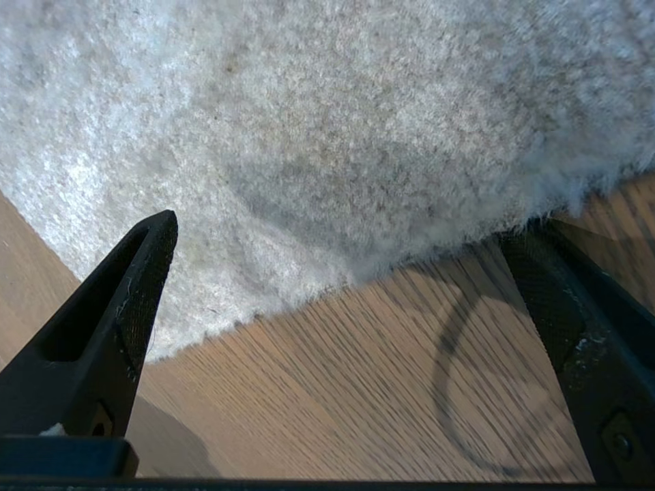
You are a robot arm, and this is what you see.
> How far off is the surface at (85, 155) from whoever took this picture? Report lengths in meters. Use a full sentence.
The surface at (85, 155) has a depth from the camera of 0.175 m.
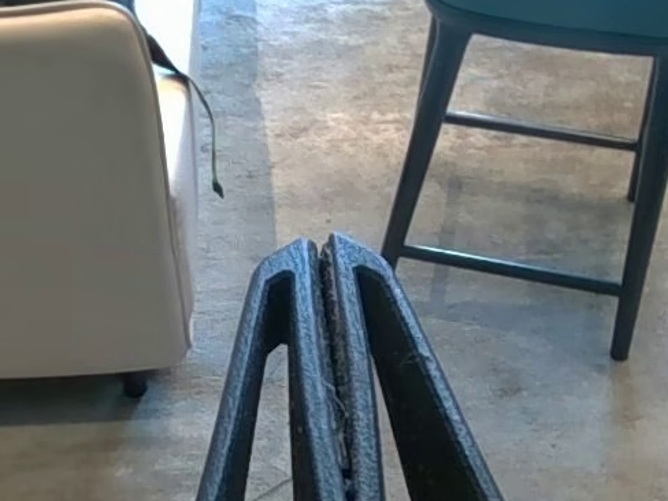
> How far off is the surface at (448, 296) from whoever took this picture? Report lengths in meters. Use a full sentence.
The surface at (448, 296) has a depth from the camera of 1.436 m.
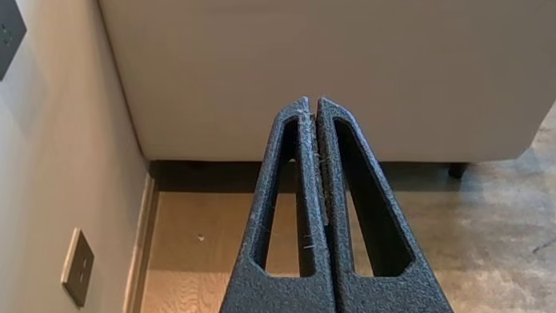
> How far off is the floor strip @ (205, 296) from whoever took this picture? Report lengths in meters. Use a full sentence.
The floor strip @ (205, 296) has a depth from the camera of 1.108 m.
